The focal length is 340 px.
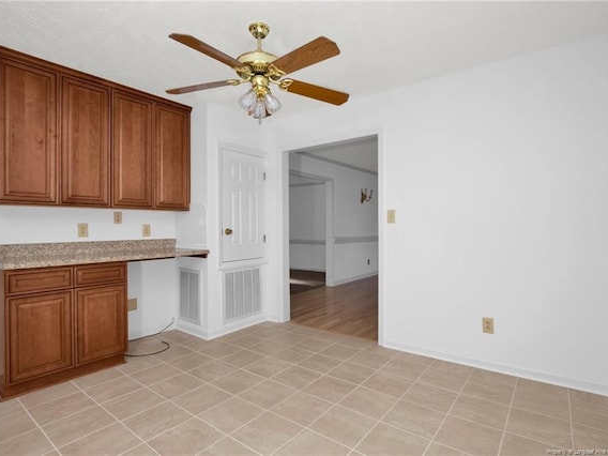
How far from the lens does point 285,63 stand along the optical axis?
73.2 inches

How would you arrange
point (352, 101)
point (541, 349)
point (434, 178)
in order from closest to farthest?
point (541, 349), point (434, 178), point (352, 101)

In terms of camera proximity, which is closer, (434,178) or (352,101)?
(434,178)

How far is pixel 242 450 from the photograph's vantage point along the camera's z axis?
1.76m

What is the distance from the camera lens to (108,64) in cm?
271

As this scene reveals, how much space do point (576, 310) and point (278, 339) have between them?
2479mm

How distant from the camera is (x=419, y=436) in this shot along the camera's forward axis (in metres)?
1.83

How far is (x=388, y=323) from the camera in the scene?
3.17 metres

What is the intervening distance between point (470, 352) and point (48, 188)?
354cm

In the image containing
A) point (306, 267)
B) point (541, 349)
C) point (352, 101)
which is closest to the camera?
point (541, 349)

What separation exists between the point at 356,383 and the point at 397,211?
1503 mm

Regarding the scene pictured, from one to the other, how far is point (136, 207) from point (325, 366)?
7.34 ft

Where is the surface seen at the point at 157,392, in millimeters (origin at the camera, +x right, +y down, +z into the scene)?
(-994, 1123, 2401)

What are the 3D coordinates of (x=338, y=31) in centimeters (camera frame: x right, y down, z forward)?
(23, -127, 221)

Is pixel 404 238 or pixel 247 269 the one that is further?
pixel 247 269

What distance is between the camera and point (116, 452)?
1771 millimetres

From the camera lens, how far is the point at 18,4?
2.00 meters

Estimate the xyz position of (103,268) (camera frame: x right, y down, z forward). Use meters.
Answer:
(-1.55, 0.31, 2.73)

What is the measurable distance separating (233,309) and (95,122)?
217 cm

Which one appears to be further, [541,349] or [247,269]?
[247,269]

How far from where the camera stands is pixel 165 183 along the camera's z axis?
3483 millimetres

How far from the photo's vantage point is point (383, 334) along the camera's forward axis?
3.19m

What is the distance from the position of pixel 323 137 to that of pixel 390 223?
119 centimetres
